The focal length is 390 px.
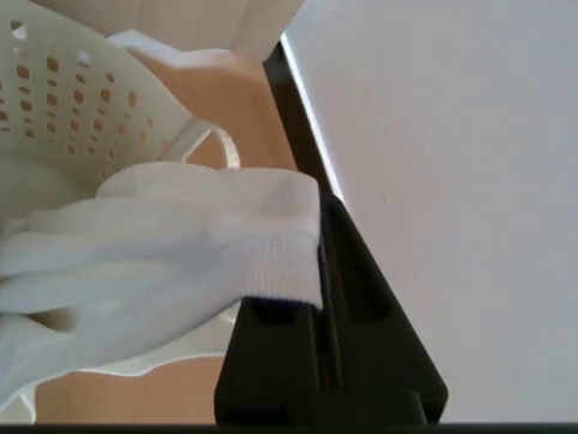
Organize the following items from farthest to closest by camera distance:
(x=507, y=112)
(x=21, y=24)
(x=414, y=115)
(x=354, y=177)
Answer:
(x=354, y=177), (x=414, y=115), (x=507, y=112), (x=21, y=24)

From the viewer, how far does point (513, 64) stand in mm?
498

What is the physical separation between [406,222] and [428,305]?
5.60 inches

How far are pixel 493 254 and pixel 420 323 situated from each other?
0.599ft

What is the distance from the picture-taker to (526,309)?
526 millimetres

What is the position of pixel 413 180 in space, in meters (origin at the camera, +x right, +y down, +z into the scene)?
(0.204, -0.059, 0.646)

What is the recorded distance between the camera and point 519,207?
1.699 feet

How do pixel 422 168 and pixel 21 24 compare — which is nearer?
pixel 21 24

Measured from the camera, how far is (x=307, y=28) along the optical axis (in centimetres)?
79.9

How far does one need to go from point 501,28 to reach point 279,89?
0.495m

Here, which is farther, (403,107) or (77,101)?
(403,107)

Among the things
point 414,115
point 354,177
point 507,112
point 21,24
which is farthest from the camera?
point 354,177

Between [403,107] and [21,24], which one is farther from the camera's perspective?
[403,107]

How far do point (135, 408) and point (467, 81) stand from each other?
2.264ft

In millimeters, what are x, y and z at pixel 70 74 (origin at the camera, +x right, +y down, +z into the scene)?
(-274, -179, 479)

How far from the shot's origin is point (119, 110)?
0.494m

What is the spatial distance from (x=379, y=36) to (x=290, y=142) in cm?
30.7

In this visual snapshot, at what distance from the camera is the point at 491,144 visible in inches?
21.05

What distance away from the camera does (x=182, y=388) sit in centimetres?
63.9

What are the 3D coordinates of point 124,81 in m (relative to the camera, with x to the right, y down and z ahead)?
(-0.196, -0.162, 0.460)

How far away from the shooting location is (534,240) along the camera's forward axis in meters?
0.508

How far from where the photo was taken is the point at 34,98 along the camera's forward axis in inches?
20.26

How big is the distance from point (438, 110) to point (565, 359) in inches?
14.64
